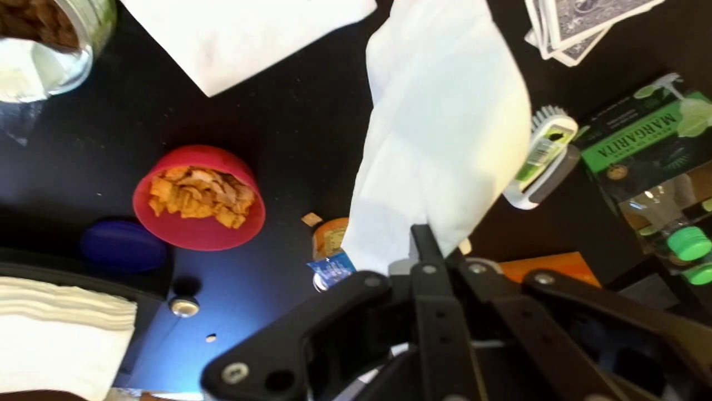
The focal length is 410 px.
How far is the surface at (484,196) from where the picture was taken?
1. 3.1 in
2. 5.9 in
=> 2
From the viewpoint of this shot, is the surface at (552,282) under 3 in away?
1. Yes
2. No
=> 2
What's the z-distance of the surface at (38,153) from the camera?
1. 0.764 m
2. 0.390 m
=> 2
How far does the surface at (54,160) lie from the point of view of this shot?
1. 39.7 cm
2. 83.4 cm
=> 1
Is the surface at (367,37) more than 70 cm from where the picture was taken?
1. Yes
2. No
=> 2
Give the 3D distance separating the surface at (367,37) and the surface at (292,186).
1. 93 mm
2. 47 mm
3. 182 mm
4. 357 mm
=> 3
